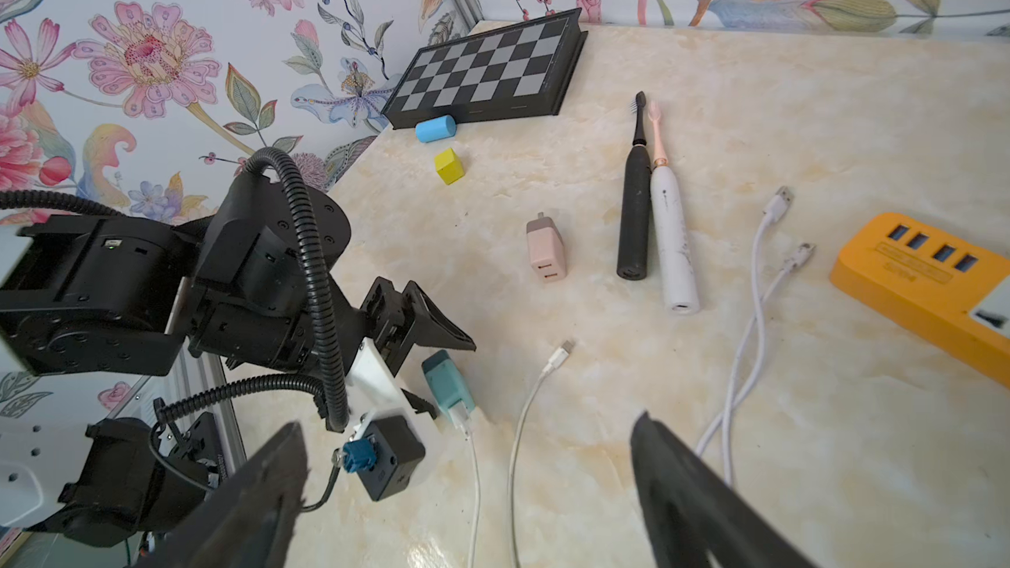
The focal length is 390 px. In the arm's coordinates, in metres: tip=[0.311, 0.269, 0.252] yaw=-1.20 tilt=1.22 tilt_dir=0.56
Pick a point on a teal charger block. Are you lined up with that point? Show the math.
Teal charger block: pixel (446, 385)
Spot straight below the gripper: (636, 537)
Gap right in the image ~ -0.124 m
Gap up in the image ~ 0.098 m
Image right, in the arm's axes = (cos(yaw), sin(yaw)) = (cos(-1.20), sin(-1.20)) = (0.362, -0.932)
Image up, in the arm's axes = (-sin(yaw), cos(yaw)) = (0.932, 0.362)
Move = gap right * image right + gap up * image up = -0.124 * (0.362, -0.932) + 0.098 * (0.932, 0.362) = (0.046, 0.151) m
New position = tip + move = (0.311, 0.269) + (0.046, 0.151) = (0.357, 0.420) m
Length of the move = sqrt(0.046**2 + 0.151**2) = 0.158 m
Lined up (within 0.02 m)? 0.158 >= 0.02, so no
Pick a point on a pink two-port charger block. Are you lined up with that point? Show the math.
Pink two-port charger block: pixel (548, 255)
Spot straight below the gripper: (636, 537)
Gap right in the image ~ -0.022 m
Gap up in the image ~ 0.192 m
Image right, in the arm's axes = (cos(yaw), sin(yaw)) = (cos(-1.20), sin(-1.20)) = (0.362, -0.932)
Image up, in the arm's axes = (-sin(yaw), cos(yaw)) = (0.932, 0.362)
Move = gap right * image right + gap up * image up = -0.022 * (0.362, -0.932) + 0.192 * (0.932, 0.362) = (0.171, 0.090) m
New position = tip + move = (0.311, 0.269) + (0.171, 0.090) = (0.482, 0.359) m
Length of the move = sqrt(0.171**2 + 0.090**2) = 0.193 m
Lined up (within 0.02 m)? 0.193 >= 0.02, so no
